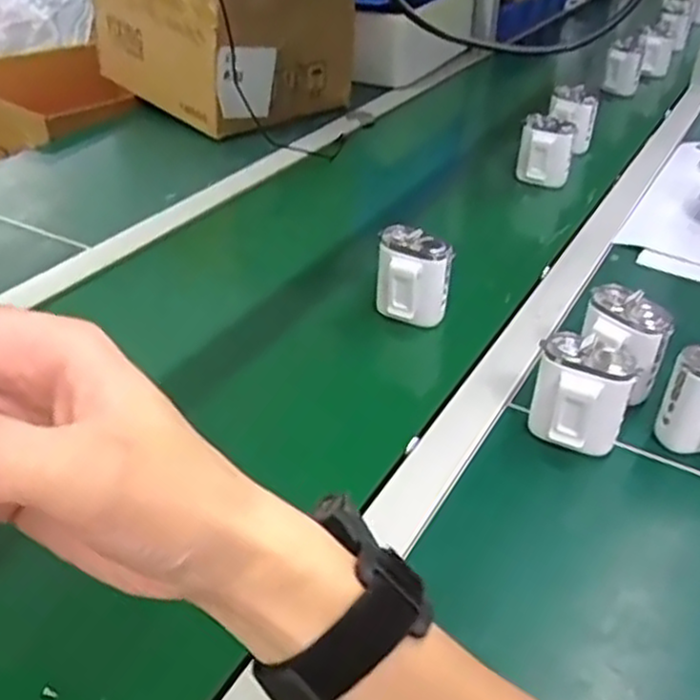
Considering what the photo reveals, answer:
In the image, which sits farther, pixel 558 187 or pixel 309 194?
pixel 309 194

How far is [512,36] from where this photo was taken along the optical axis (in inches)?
69.19

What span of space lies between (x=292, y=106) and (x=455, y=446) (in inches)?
27.37

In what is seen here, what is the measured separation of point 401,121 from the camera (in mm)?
1218

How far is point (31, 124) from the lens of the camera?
111.6 cm

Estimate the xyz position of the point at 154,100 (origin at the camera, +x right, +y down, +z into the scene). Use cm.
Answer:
(-30.9, -39.6, 118.9)

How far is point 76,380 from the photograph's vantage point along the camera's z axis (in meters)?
0.213

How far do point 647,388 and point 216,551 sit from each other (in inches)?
19.19

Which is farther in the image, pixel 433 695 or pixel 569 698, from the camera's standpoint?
pixel 569 698

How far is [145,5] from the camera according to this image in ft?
3.633

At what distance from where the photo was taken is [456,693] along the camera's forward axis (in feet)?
0.842

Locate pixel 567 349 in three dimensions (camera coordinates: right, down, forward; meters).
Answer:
(0.162, 0.000, 0.557)

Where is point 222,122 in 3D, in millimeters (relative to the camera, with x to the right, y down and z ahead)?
(-188, -335, 1105)

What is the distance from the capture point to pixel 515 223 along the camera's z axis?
1038 millimetres

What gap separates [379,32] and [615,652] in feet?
3.641

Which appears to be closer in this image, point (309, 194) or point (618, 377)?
point (618, 377)

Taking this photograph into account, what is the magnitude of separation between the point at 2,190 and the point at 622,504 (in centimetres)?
89.2

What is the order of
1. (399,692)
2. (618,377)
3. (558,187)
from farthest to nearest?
(558,187)
(618,377)
(399,692)

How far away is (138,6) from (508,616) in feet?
3.405

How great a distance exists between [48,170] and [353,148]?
455mm

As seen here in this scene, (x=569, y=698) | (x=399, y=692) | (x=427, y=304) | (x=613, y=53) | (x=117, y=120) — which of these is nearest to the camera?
(x=399, y=692)

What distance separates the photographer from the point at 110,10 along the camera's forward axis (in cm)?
118.2

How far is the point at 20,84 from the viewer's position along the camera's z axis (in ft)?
4.243
